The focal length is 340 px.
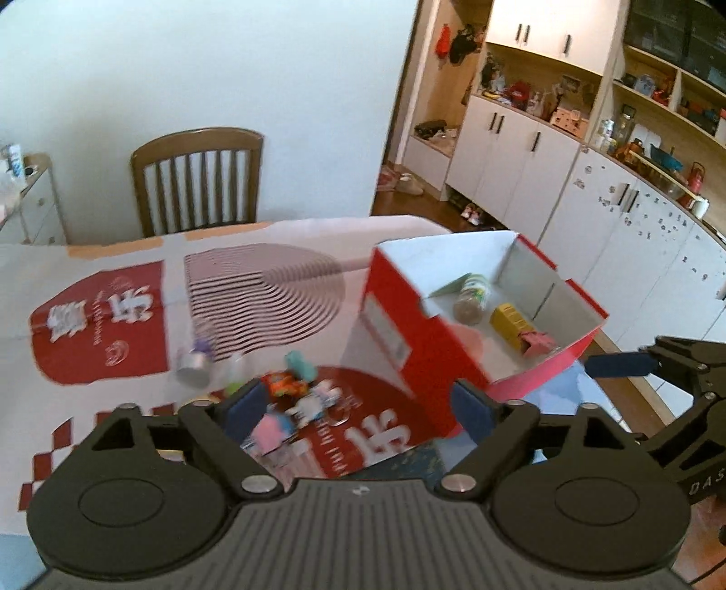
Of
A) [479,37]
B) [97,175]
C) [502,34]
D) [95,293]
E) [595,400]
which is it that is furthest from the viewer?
[479,37]

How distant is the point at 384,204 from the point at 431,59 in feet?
4.859

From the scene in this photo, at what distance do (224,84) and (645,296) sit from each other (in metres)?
2.208

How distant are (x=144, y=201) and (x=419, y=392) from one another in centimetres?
104.2

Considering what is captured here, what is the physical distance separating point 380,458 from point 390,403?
69 millimetres

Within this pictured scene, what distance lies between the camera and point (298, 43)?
881 millimetres

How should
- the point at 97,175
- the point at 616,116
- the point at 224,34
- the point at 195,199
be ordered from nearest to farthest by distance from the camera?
the point at 224,34
the point at 97,175
the point at 195,199
the point at 616,116

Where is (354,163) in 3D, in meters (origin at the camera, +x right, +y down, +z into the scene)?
(-0.018, -0.575, 1.323)

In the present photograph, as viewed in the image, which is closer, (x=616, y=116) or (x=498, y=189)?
(x=616, y=116)

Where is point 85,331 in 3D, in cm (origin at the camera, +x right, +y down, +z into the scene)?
(-35.3, 3.7, 33.4)

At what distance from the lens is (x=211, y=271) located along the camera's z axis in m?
0.461

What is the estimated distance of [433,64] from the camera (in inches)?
96.72

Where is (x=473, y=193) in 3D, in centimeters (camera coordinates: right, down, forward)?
(88.3, -84.4, 243.7)

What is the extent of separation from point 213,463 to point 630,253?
2.096 meters

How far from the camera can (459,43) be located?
230.1 cm

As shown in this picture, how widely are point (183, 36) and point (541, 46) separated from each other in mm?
2078

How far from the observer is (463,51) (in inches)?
91.47

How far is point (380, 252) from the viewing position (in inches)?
15.22

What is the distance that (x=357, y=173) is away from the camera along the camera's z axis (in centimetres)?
137.0

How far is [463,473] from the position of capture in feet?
0.200

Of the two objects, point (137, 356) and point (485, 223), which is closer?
point (137, 356)

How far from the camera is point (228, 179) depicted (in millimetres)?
1098

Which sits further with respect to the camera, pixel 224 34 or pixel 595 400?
pixel 224 34
